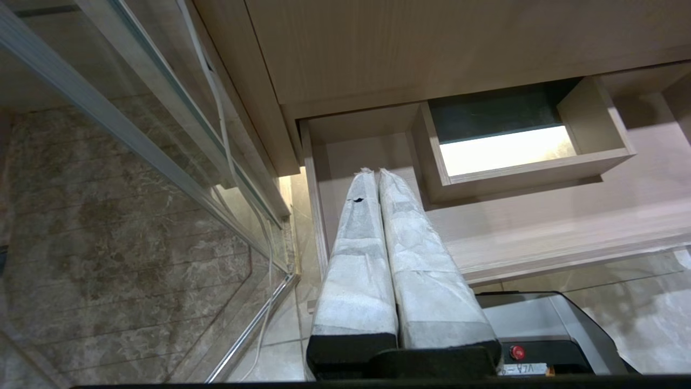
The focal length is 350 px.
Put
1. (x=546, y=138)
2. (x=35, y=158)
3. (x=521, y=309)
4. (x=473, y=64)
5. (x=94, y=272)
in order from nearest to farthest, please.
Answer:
(x=473, y=64)
(x=521, y=309)
(x=546, y=138)
(x=94, y=272)
(x=35, y=158)

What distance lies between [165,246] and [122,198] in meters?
0.227

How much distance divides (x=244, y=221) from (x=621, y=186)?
2.806 ft

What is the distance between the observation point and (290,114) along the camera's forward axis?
0.684 metres

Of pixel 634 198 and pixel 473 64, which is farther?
pixel 634 198

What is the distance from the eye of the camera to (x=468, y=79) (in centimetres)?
64.4

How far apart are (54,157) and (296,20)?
1107mm

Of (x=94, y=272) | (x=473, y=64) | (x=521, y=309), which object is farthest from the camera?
(x=94, y=272)

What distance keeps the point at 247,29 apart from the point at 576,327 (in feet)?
2.729

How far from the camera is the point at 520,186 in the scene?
78.7 cm

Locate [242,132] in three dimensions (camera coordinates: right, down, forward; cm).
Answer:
(-16.9, -11.9, 58.8)

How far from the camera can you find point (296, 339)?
0.943 meters

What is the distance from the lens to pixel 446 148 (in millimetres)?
892

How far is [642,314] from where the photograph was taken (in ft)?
3.102

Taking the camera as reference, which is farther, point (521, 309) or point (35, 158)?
point (35, 158)

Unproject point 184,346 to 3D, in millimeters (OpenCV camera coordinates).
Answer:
(-407, 371, 901)

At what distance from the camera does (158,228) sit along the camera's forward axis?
103.5 cm

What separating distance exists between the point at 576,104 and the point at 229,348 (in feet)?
3.463

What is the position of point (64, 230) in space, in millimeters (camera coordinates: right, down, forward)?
(-834, 83, 1042)

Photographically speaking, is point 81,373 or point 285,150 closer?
point 285,150

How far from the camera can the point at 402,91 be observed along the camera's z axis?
2.144 ft

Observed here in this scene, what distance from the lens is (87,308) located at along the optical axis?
954 millimetres

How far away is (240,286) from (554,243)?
0.795 metres
